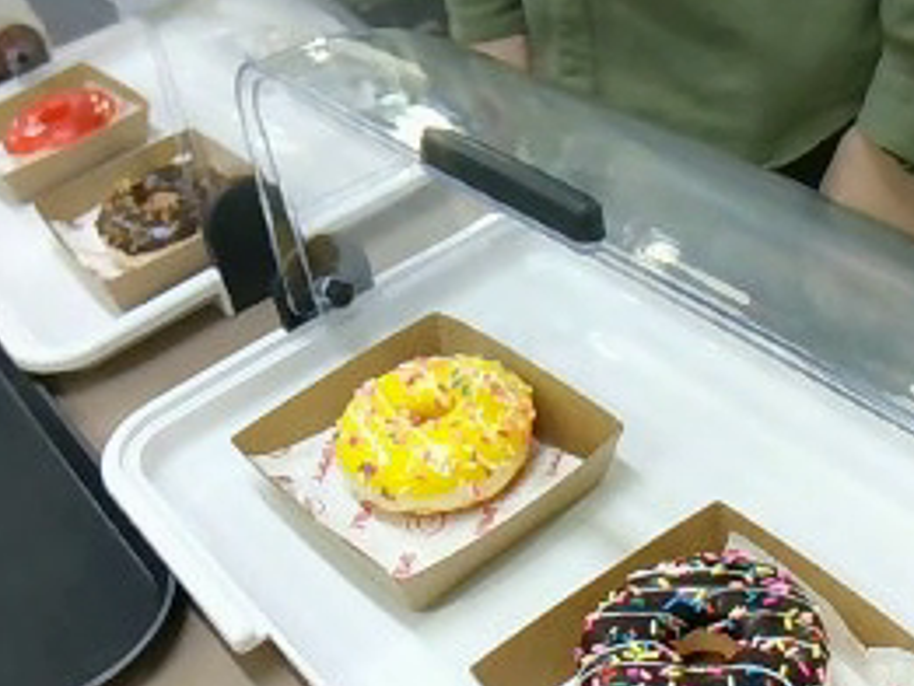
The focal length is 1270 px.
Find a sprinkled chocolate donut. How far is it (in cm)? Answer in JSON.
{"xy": [705, 656], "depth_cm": 44.0}
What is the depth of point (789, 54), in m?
0.69
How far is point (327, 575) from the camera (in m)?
0.55
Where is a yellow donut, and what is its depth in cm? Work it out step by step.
Location: (432, 432)
Edges: (337, 434), (530, 434)
Apparent size = 530 − 337 = 193 px
Physical size ≈ 9.1 cm
Depth = focal length × physical size / apparent size = 1270 × 9.1 / 193 = 59.9 cm
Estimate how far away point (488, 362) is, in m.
0.60
